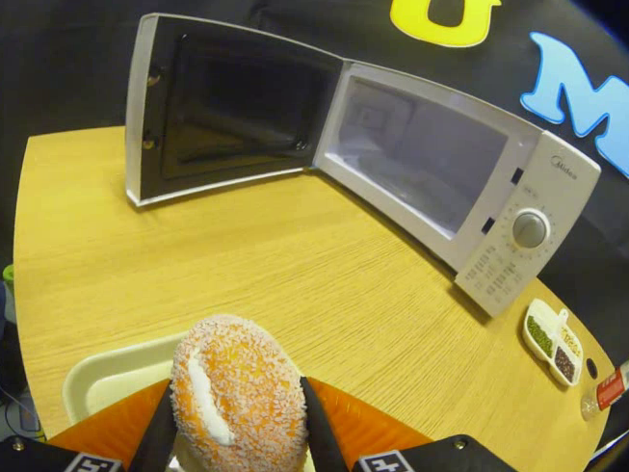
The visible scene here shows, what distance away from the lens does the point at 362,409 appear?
10.8cm

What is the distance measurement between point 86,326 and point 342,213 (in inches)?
14.42

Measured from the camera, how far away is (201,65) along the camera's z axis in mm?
262

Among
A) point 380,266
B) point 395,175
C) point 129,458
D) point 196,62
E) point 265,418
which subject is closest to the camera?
point 129,458

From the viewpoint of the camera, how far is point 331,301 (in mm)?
290

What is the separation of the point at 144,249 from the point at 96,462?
0.814 feet

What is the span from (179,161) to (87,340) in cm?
23.6

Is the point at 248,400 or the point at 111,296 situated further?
the point at 111,296

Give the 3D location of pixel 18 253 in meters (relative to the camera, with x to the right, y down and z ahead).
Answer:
(-0.275, 0.013, 0.193)

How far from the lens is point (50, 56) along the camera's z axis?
59.9cm

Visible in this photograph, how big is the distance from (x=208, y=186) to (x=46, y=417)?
32.9 cm

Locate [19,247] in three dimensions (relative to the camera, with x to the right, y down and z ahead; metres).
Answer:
(-0.282, 0.006, 0.199)

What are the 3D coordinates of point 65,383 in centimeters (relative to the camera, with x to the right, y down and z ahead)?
(-14.8, 10.5, 12.3)

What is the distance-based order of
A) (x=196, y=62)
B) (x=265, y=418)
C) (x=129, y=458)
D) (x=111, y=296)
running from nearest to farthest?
(x=129, y=458), (x=265, y=418), (x=111, y=296), (x=196, y=62)

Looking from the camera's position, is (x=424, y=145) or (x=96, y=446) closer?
(x=96, y=446)

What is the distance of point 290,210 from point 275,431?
33.6cm

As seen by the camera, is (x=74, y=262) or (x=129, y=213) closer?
(x=74, y=262)

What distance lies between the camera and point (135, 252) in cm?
25.4

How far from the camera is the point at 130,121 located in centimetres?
25.5

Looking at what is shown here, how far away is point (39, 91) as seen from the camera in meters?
0.629

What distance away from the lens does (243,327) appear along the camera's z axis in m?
0.133

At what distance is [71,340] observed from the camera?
15.7 cm

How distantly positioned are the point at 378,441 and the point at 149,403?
0.305 feet
